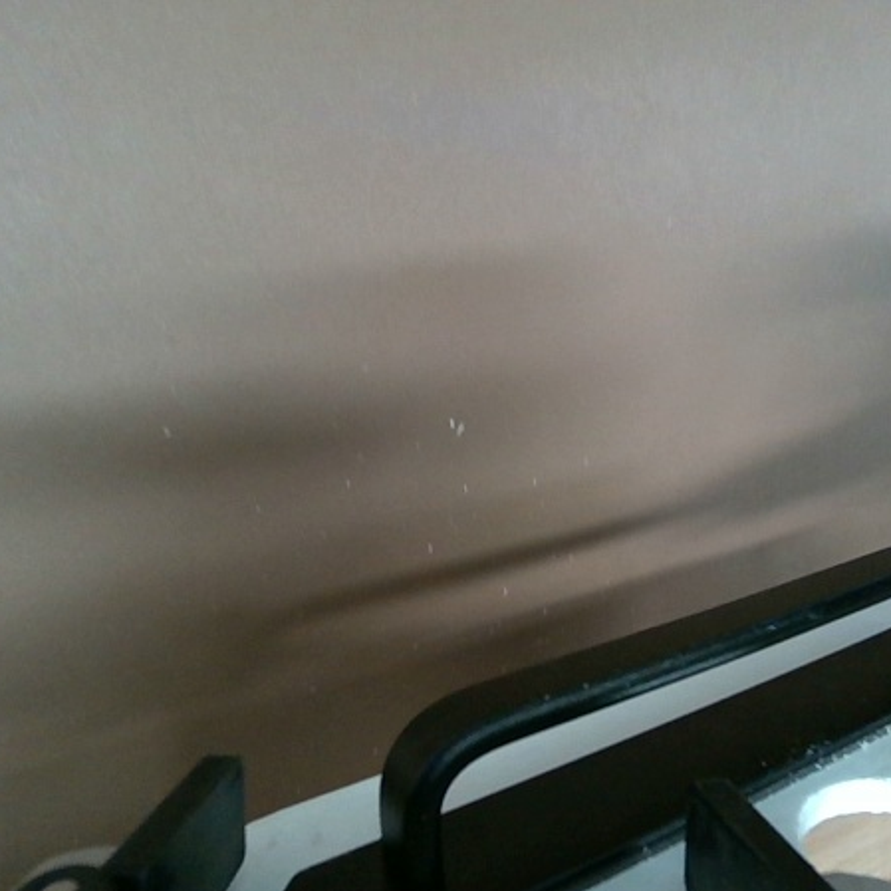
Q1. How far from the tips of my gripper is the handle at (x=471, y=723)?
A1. 1.0 inches.

